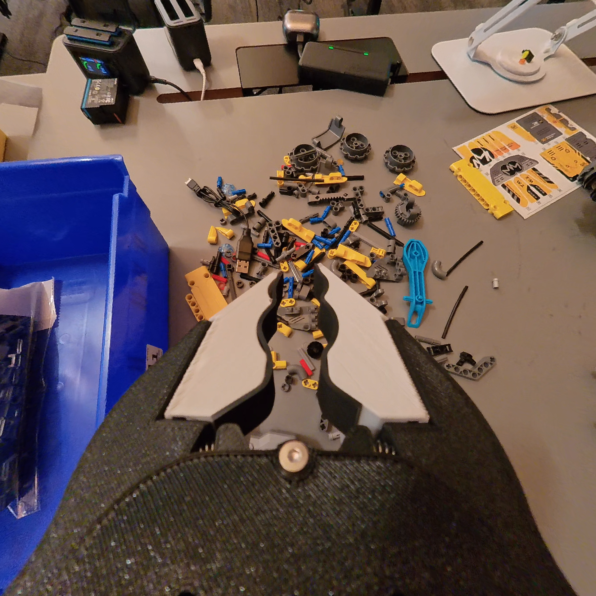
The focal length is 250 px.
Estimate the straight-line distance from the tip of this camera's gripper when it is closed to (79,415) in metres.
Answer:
0.226

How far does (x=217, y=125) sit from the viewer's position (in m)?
0.333

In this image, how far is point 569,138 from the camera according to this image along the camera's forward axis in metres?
0.344

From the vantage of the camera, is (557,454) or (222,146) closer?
(557,454)

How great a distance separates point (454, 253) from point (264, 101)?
1.067 ft

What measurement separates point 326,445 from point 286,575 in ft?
0.641

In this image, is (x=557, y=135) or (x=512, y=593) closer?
(x=512, y=593)

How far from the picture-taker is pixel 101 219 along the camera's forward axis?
0.734 ft

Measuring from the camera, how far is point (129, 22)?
0.315 metres

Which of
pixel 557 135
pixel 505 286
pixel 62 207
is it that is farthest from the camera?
pixel 557 135

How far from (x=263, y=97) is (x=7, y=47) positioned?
2.348 m

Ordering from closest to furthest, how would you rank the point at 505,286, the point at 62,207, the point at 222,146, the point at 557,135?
the point at 62,207 → the point at 505,286 → the point at 222,146 → the point at 557,135

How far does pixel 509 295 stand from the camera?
26.4 centimetres

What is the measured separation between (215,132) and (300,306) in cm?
26.6

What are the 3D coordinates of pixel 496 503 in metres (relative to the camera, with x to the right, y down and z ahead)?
(0.039, 0.040, 0.049)

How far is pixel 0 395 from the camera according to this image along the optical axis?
0.189 meters

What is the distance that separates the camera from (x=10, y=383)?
196 mm

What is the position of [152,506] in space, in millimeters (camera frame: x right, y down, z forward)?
(-26, 37, 45)

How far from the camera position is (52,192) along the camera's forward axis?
19.2cm

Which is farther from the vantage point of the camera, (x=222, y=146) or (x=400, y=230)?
(x=222, y=146)

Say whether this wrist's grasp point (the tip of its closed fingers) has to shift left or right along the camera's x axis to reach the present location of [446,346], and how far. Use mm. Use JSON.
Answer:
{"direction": "right", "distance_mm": 141}

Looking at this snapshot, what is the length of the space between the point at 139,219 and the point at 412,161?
1.009 feet

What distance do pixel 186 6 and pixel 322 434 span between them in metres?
0.558

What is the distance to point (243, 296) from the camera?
11.0 centimetres

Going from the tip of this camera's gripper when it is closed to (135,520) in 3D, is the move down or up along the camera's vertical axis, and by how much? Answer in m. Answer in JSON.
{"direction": "down", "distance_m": 0.053}

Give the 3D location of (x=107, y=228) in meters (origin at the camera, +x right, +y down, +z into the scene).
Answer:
(-0.178, -0.066, 0.234)

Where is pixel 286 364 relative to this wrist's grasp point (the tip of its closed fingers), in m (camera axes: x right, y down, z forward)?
(-0.010, 0.077, 0.082)
